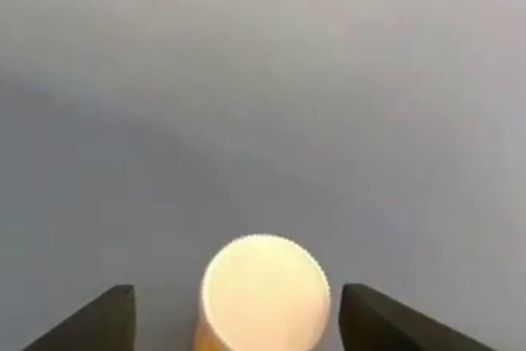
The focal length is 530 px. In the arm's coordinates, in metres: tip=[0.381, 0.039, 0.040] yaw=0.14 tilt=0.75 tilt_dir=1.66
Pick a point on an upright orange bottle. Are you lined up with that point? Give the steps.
Upright orange bottle: pixel (256, 311)
Going straight down, the gripper lands at: (251, 310)
Gap right in the image: about 0.000 m
Gap up in the image: about -0.002 m
Image right, in the arm's axes = (cos(yaw), sin(yaw)) = (cos(0.14), sin(0.14)) = (0.990, 0.140)
Image up, in the arm's axes = (-sin(yaw), cos(yaw)) = (-0.140, 0.990)
Move = gap right * image right + gap up * image up = 0.000 * (0.990, 0.140) + (-0.002) * (-0.140, 0.990) = (0.000, -0.002) m
New position = tip + move = (0.381, 0.039) + (0.000, -0.002) = (0.381, 0.037) m
Distance to move = sqrt(0.000^2 + (-0.002)^2) = 0.002 m
Lined up (within 0.02 m)? 0.002 < 0.02, so yes
